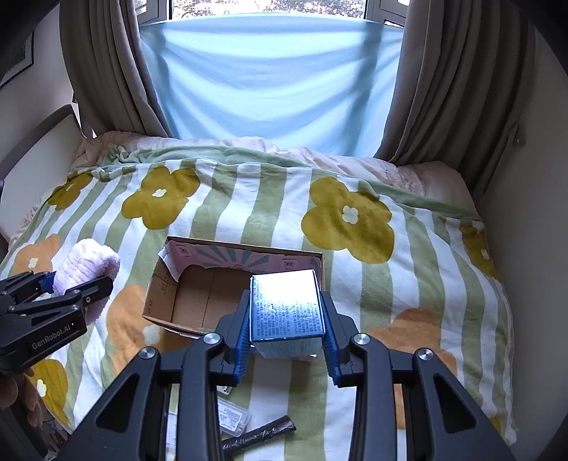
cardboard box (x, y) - (170, 301)
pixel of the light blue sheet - (270, 82)
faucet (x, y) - faucet not found
